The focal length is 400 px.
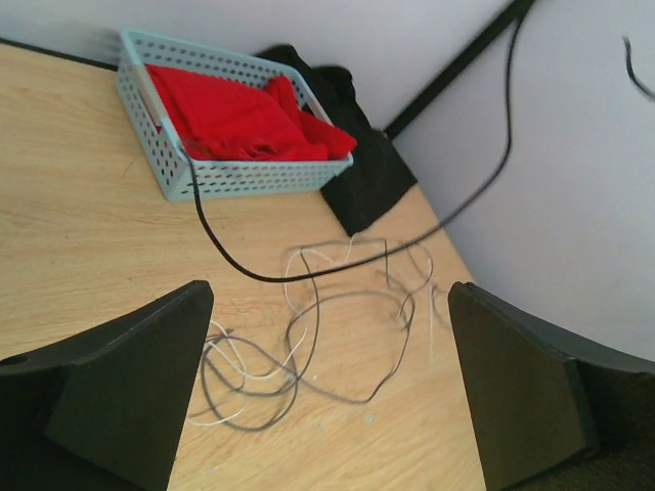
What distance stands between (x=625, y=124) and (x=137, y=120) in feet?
2.599

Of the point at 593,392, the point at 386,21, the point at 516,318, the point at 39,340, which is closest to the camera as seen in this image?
the point at 593,392

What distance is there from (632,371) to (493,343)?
4.5 centimetres

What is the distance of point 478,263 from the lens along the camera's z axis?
90.6 cm

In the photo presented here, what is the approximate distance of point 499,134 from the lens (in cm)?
85.2

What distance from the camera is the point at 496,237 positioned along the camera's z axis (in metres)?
0.873

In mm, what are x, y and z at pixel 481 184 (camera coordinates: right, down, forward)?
(341, -137, 888)

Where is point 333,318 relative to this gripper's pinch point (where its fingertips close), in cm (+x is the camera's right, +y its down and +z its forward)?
(1.3, 7.9, 38.8)

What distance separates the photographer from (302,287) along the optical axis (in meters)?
0.533

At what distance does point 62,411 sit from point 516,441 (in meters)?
0.096

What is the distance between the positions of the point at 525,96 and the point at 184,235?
72.9 cm

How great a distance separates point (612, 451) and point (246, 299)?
0.428 meters

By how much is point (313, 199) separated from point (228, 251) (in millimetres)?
205

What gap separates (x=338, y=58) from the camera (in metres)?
0.746

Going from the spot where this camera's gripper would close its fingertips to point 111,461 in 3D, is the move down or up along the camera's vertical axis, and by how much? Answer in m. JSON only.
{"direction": "down", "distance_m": 0.027}

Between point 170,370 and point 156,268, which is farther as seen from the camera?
point 156,268

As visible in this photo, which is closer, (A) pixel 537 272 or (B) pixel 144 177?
(B) pixel 144 177

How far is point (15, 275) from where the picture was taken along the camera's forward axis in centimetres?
33.6

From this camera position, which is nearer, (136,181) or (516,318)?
(516,318)

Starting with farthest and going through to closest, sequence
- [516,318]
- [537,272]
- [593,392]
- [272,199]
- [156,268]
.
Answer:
[537,272]
[272,199]
[156,268]
[516,318]
[593,392]

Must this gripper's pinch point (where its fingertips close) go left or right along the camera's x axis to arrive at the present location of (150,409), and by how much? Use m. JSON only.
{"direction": "left", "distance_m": 0.038}

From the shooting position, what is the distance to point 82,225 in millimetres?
395

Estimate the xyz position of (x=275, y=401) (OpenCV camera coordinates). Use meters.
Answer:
(-0.055, 0.163, 0.420)

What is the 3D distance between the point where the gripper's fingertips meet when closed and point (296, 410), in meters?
0.322

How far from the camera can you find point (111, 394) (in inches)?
3.25

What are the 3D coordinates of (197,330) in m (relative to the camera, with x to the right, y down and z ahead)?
(-0.044, 0.028, 0.133)

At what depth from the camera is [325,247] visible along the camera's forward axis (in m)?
0.608
